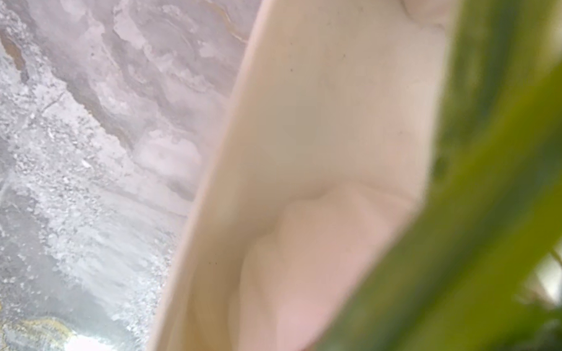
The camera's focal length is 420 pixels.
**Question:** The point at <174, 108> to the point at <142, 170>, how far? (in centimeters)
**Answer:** Roughly 2.5 centimeters.

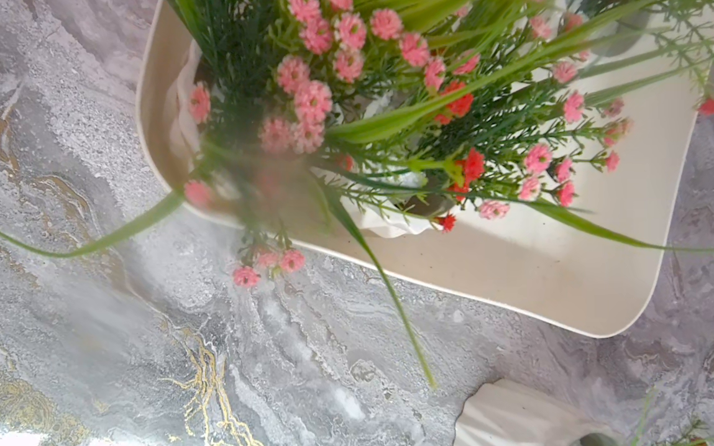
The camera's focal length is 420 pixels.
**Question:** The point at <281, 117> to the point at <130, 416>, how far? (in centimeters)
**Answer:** Roughly 21.9 centimeters.

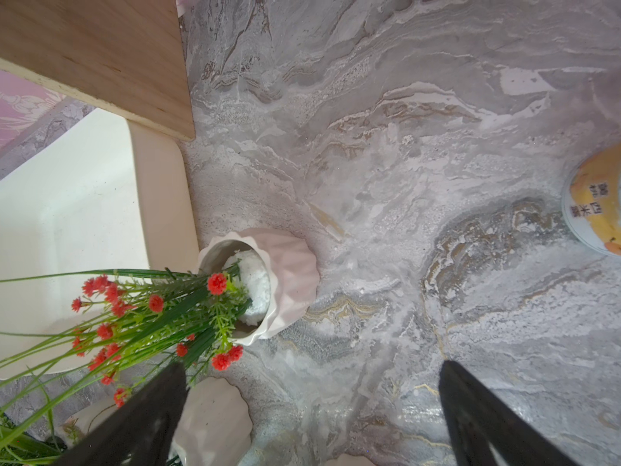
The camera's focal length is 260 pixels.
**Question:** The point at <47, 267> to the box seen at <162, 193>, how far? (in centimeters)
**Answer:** Roughly 34.5 centimeters.

